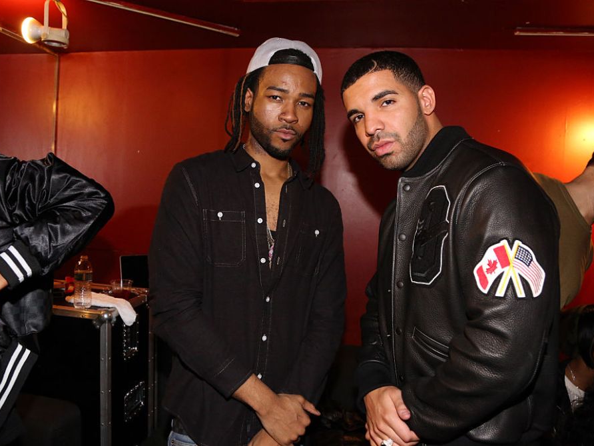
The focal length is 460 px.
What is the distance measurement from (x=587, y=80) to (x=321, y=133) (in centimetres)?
299

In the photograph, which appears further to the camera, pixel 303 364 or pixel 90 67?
pixel 90 67

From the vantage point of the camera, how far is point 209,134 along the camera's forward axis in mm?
4366

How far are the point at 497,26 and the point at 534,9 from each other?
1.08 ft

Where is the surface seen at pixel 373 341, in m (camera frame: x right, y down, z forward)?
(0.28, 0.43, 1.67)

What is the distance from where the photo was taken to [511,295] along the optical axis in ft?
3.54

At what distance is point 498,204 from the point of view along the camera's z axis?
1.12 meters

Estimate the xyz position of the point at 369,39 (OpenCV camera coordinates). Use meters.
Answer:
(0.60, -1.53, 3.83)

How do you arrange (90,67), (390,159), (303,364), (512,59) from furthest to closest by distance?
(90,67) → (512,59) → (303,364) → (390,159)

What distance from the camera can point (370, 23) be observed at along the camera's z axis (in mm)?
3459

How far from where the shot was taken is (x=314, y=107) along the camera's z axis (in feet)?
7.10

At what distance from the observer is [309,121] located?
1904 millimetres

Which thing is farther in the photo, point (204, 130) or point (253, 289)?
point (204, 130)

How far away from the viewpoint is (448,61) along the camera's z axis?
13.0 feet

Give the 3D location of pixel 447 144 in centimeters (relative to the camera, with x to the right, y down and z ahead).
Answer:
(46, -24, 138)

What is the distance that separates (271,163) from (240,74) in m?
2.61

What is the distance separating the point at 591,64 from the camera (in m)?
3.87

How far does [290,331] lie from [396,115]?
909 millimetres

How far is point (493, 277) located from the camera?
1099 mm

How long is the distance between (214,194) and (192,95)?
2938mm

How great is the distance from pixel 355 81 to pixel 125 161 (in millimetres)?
3642

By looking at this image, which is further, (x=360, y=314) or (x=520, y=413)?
(x=360, y=314)

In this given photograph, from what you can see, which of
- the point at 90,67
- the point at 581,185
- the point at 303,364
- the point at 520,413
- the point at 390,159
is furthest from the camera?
the point at 90,67
